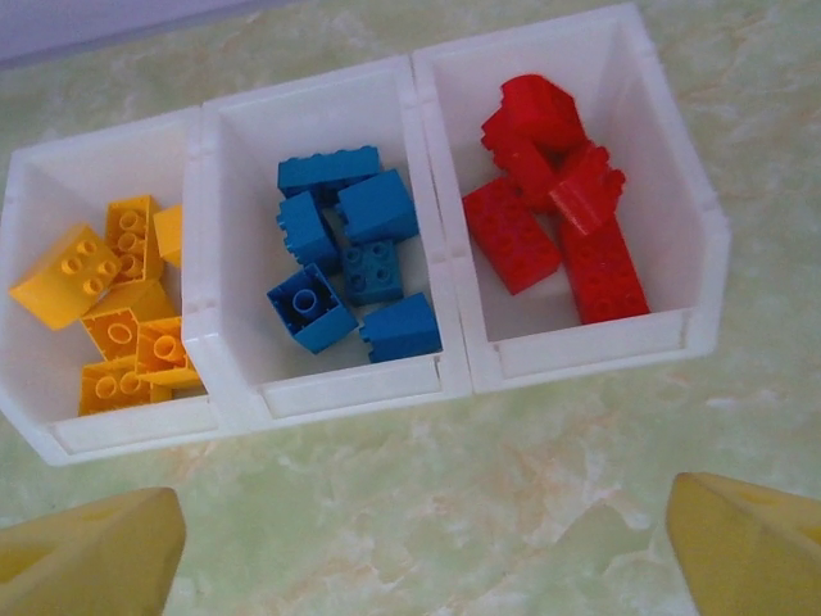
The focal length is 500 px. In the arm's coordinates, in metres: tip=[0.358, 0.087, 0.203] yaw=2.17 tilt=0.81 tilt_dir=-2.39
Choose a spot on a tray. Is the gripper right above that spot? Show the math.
Tray: at (347, 392)
Where the gripper would land: (481, 501)
Error right in the picture ≈ -0.063 m
Error up in the picture ≈ 0.054 m
Picture right, in the arm's axes = (cos(yaw), sin(yaw)) = (cos(2.17), sin(2.17)) = (-0.564, 0.826)
Picture up, in the arm's axes = (-sin(yaw), cos(yaw)) = (-0.826, -0.564)
Move = error right × picture right + error up × picture up = -0.063 × (-0.564, 0.826) + 0.054 × (-0.826, -0.564) = (-0.009, -0.082) m
Target = tip + move = (0.358, 0.087) + (-0.009, -0.082) = (0.349, 0.005) m
Length of the move = √((-0.009)² + (-0.082)²) = 0.082 m
Lined up (within 0.02 m)? 0.082 ≥ 0.02, so no
